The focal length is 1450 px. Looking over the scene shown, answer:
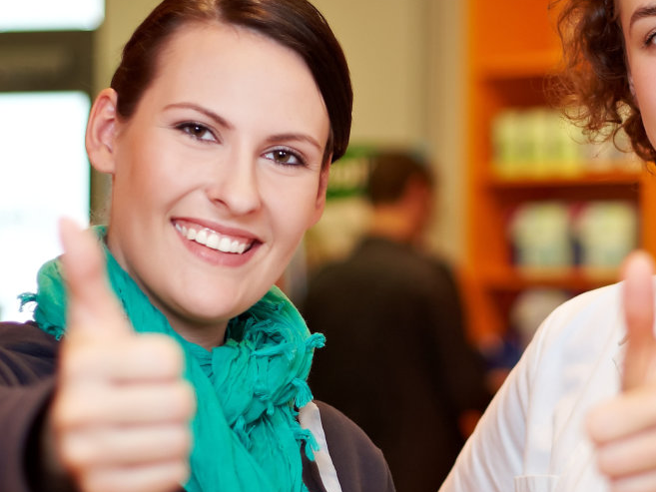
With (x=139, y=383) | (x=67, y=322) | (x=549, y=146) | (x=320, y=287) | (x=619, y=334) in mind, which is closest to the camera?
(x=139, y=383)

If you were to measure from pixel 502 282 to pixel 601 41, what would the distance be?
353 centimetres

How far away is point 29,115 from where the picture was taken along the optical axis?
7.07 m

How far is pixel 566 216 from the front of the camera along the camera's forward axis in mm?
5314

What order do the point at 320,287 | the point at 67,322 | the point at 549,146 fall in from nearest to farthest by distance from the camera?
the point at 67,322, the point at 320,287, the point at 549,146

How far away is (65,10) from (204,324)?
5855 mm

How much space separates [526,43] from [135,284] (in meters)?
4.36

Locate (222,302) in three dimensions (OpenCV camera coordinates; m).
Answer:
(-0.10, 0.05, 1.36)

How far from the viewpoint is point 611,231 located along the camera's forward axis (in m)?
5.12

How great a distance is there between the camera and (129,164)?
4.61ft

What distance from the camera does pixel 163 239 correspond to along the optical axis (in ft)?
4.46

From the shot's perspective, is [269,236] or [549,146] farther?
[549,146]

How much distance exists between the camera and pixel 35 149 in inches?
279

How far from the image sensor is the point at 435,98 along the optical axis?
6102mm

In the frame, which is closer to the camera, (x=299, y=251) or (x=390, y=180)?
(x=390, y=180)

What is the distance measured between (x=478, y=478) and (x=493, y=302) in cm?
373

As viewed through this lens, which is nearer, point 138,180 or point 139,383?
point 139,383

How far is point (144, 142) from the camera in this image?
1.38 metres

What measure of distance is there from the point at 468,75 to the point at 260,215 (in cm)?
415

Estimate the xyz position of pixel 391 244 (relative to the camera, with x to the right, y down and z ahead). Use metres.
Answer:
(0.19, -0.01, 4.26)

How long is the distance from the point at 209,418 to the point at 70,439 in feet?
1.64

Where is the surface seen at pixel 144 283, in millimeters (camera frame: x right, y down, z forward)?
(-173, 36, 1405)

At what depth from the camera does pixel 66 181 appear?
711 cm
